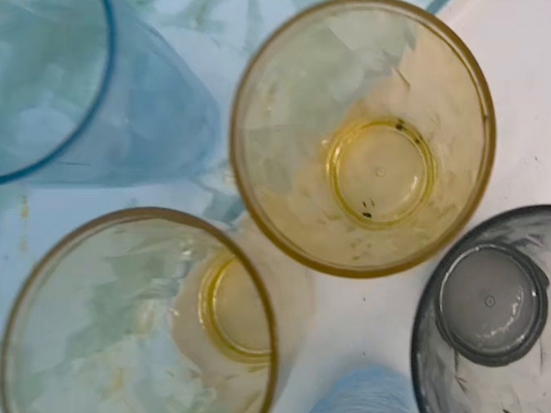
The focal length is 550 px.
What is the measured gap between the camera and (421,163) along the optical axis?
0.301m

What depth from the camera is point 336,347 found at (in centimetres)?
31.0

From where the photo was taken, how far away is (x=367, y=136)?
0.309m

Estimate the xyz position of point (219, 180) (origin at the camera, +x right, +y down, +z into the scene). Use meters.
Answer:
(-0.029, -0.016, 0.333)

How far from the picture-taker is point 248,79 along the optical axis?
0.182m

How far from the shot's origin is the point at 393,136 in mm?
306

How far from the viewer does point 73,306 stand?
20.3cm

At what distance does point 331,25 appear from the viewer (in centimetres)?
18.0

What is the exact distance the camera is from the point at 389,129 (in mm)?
307

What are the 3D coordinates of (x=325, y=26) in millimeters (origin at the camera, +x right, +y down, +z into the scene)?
(18, -57, 180)

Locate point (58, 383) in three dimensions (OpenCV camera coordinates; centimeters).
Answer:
(-6.6, 5.2, 20.1)

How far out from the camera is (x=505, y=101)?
292 millimetres
